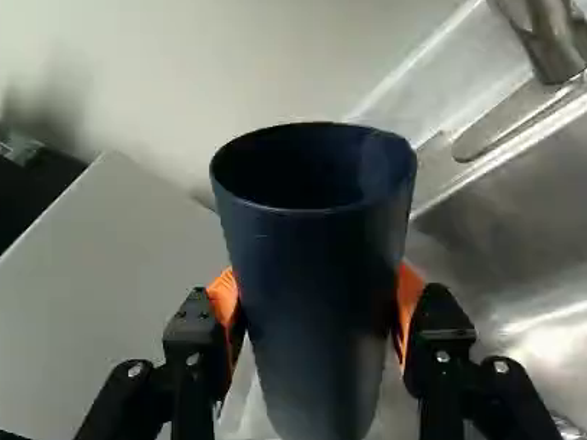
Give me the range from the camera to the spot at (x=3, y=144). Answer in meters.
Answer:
Its depth is about 0.490 m.
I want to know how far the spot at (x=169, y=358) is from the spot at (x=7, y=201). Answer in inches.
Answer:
roughly 17.3 in
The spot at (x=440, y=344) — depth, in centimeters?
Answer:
Approximately 12.3 cm.
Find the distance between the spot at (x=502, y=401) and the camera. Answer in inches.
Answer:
About 4.2 in from the camera.
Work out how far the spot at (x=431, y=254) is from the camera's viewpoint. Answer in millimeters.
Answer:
406 mm, roughly.
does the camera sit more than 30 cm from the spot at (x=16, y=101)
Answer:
yes
